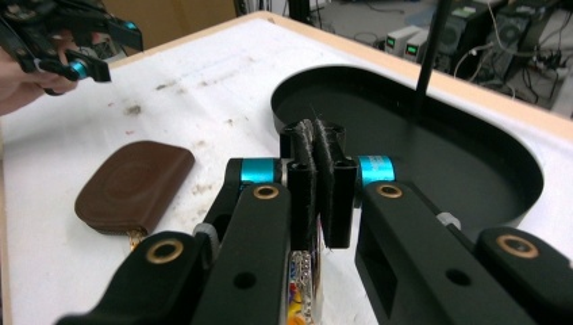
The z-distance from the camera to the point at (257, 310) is 4.5 cm.
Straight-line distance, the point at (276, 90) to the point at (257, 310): 35.7 cm.
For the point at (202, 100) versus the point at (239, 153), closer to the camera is the point at (239, 153).
